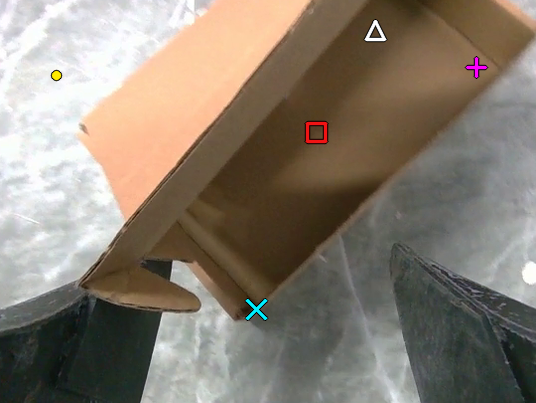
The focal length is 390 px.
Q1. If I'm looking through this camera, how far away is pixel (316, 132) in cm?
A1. About 21 centimetres

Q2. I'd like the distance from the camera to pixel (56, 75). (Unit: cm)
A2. About 26 centimetres

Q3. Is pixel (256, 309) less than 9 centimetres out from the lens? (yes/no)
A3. No

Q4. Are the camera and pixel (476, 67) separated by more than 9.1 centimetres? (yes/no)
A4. Yes

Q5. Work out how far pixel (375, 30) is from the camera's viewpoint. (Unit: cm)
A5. About 22 centimetres

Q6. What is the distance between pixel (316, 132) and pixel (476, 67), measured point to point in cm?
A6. About 10 centimetres

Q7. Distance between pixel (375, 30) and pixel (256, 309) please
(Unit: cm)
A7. About 17 centimetres

